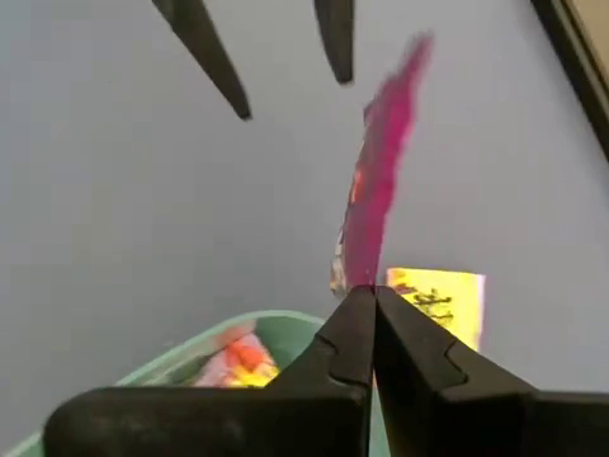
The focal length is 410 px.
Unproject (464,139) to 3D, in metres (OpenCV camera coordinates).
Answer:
(0.132, -0.073, 0.327)

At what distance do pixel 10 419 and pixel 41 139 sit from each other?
0.189 meters

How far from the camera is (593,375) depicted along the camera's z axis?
304 mm

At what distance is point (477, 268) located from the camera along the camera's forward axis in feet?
1.022

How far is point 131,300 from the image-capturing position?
29.4 centimetres

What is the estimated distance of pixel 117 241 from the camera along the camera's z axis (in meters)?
0.299

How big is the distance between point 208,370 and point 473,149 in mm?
261

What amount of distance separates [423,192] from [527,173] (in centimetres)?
9.3

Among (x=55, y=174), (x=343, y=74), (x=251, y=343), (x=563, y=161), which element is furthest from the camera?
(x=563, y=161)

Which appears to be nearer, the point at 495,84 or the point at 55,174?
the point at 55,174

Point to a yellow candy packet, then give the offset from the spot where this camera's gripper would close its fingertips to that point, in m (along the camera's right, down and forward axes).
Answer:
(438, 305), offset (0.079, 0.038, 0.187)

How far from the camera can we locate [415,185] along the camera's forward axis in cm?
31.9

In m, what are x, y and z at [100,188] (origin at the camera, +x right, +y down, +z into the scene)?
(-0.144, -0.028, 0.304)

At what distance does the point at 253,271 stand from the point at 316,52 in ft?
0.590

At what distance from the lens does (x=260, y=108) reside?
0.320 meters

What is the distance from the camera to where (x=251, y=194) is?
310 mm

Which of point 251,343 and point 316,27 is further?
point 316,27

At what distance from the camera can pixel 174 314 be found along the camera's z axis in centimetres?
29.4
